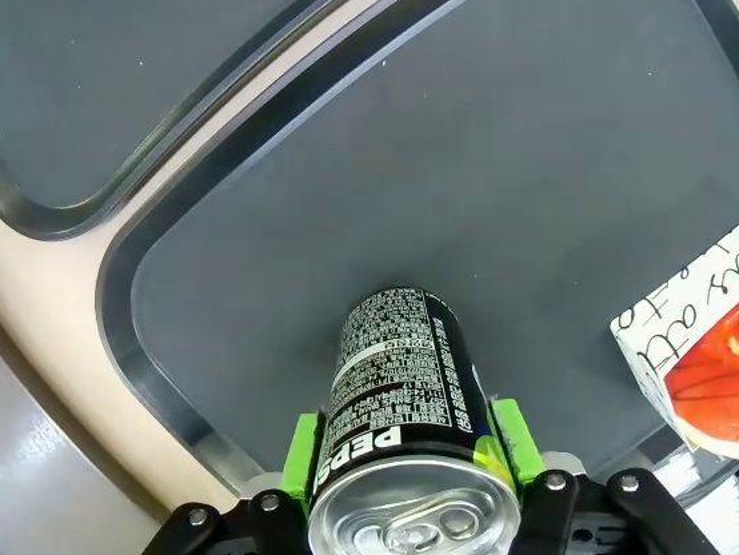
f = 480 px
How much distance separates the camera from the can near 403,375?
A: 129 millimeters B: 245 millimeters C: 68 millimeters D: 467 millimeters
A
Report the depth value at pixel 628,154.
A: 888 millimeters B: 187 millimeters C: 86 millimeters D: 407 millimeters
B
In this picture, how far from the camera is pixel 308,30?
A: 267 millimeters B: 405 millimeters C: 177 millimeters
C
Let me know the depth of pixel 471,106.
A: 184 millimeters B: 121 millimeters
A
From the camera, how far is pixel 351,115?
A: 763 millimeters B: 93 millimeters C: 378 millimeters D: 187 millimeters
D
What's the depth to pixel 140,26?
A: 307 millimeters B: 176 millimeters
B
